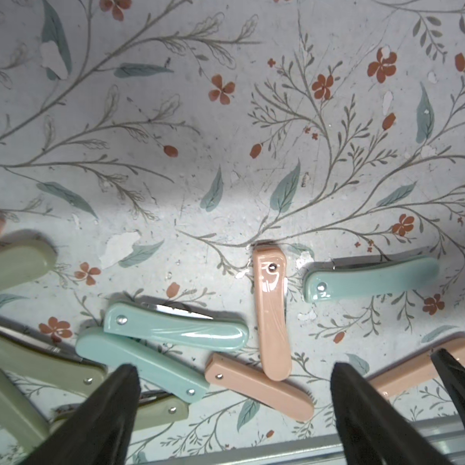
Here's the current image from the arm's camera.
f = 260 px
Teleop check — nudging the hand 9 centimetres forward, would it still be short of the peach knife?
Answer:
No.
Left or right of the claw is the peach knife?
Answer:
Right.
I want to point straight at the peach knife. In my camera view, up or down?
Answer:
Down.
